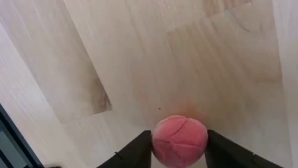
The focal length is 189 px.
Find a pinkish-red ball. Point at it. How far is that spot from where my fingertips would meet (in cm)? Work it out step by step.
Where the fingertips would meet: pixel (177, 137), depth: about 10.9 cm
Pinkish-red ball: pixel (180, 142), depth: about 9.0 cm
Ahead = object depth - fingertip depth = 9.0 - 10.9 = -1.9 cm
Right of the fingertips: about -0.1 cm
Down from the fingertips: about -0.1 cm
Total distance = sqrt(ahead^2 + right^2 + down^2) = sqrt((-1.9)^2 + (-0.1)^2 + (-0.1)^2) = 1.9 cm
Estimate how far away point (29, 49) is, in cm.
11.3
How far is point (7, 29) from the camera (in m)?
0.11
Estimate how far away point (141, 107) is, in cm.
11.3
